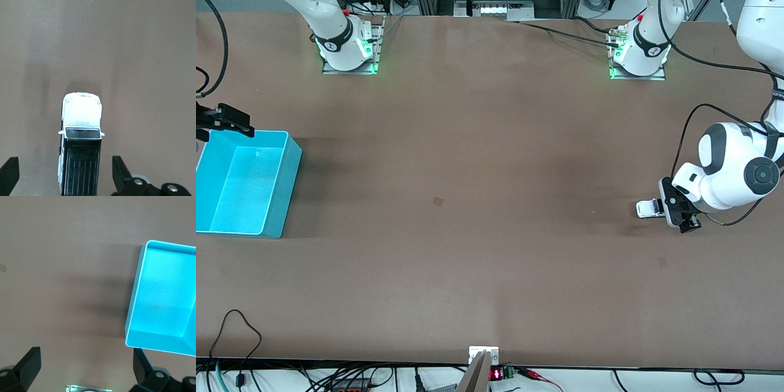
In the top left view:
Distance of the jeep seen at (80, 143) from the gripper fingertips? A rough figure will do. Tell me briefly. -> Measured at the fingertips, my distance to the jeep seen at (80, 143) is 24mm.
